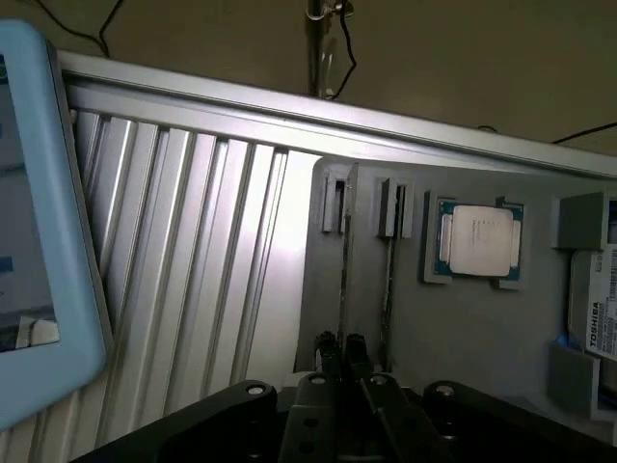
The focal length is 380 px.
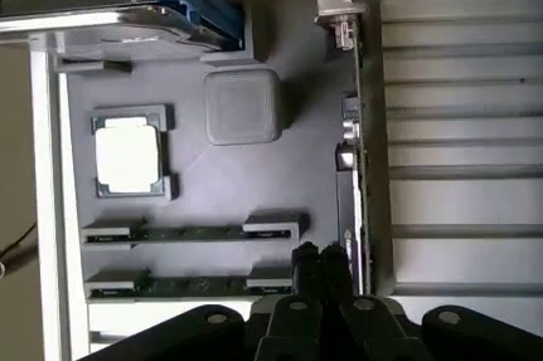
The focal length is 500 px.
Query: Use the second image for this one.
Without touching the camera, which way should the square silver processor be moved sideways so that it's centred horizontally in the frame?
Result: right
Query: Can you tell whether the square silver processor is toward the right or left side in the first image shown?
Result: right
